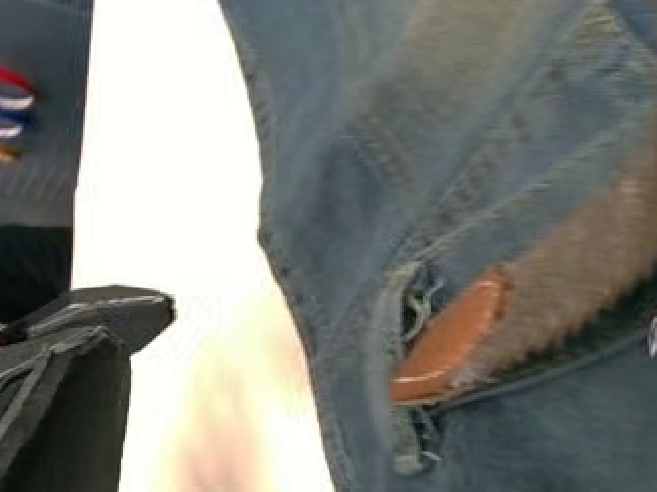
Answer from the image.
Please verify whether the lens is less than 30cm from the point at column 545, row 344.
Yes.
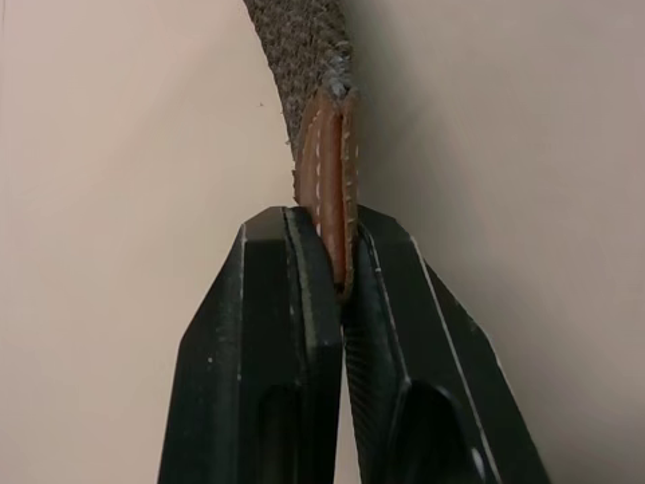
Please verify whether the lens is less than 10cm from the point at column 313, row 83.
Yes.
